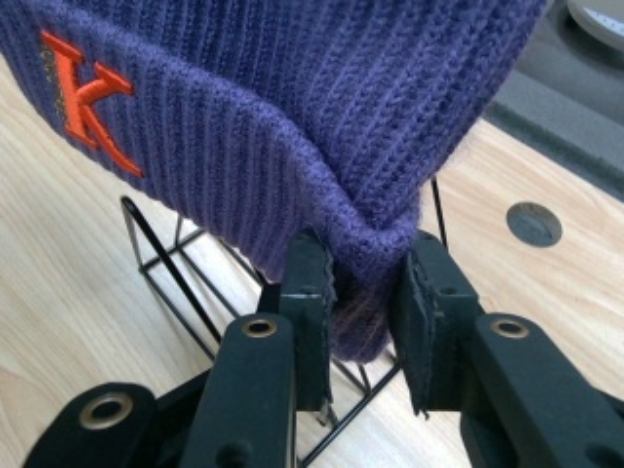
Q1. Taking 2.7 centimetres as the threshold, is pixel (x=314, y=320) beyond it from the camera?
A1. yes

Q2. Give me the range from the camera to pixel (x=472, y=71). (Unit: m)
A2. 0.069

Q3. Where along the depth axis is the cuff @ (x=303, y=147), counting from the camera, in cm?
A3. 8.2

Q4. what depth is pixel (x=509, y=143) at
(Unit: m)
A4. 0.424

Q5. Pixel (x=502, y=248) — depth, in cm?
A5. 35.4

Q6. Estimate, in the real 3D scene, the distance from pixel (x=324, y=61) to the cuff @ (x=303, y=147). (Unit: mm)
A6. 16

